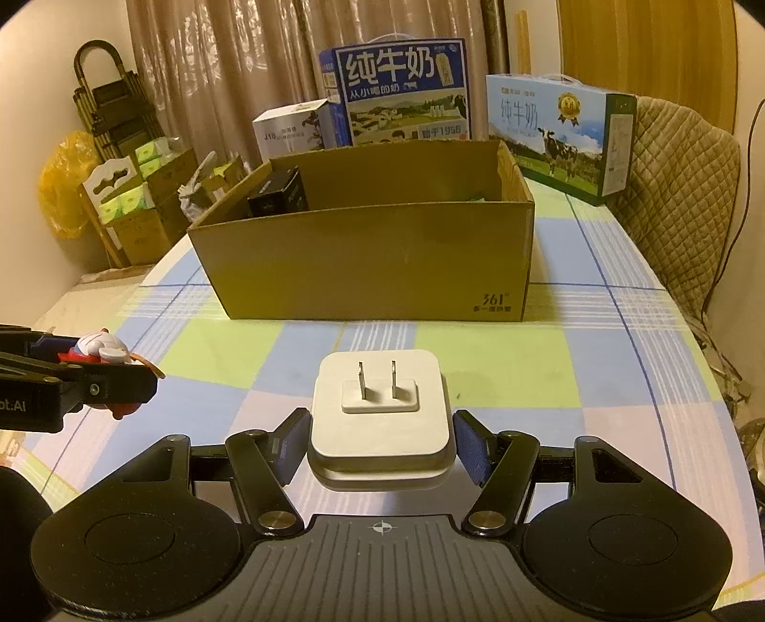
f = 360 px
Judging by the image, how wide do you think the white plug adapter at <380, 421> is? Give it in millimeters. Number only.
51
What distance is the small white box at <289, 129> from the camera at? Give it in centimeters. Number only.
53.5
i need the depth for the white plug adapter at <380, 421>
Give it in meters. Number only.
0.125
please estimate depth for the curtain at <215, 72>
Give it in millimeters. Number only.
1286
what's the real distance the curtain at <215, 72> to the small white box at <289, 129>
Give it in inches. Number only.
53.9
